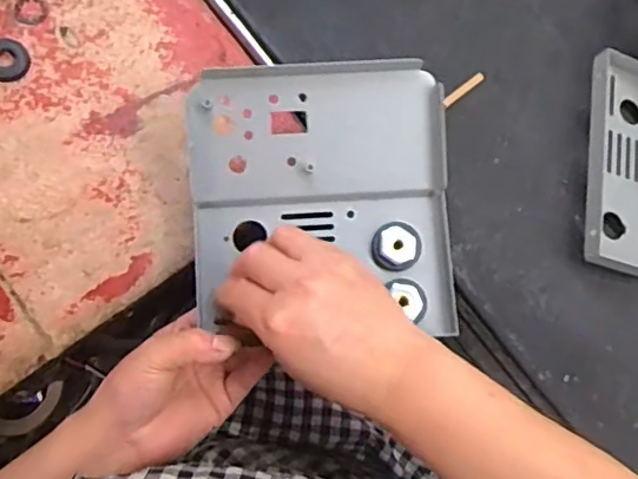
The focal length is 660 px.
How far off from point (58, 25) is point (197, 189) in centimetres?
18.4

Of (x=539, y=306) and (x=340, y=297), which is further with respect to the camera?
(x=539, y=306)

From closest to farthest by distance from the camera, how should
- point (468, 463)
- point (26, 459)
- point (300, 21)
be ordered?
point (468, 463) < point (26, 459) < point (300, 21)

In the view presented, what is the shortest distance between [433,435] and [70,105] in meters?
0.34

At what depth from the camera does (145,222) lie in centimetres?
46.0

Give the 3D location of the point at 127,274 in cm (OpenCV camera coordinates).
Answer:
(-12.9, 2.4, 44.8)

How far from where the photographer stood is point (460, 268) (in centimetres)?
45.3

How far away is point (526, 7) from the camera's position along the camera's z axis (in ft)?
1.68

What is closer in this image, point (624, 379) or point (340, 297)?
point (340, 297)

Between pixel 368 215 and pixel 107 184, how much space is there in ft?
0.60

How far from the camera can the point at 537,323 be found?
17.70 inches

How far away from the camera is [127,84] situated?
48.3cm

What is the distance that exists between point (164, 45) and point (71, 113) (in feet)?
0.28

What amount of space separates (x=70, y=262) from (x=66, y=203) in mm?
42

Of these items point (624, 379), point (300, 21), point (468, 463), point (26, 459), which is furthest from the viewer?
point (300, 21)

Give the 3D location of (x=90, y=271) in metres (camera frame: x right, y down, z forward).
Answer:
(-0.155, 0.022, 0.448)

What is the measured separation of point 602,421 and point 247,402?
26.4cm

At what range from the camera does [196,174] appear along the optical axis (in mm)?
415

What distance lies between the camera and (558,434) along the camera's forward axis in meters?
0.33

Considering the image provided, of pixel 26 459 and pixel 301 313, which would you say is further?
pixel 26 459

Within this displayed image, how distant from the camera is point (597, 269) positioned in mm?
462

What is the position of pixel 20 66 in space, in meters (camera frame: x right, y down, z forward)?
(-0.211, -0.122, 0.471)

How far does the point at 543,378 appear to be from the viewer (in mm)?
444
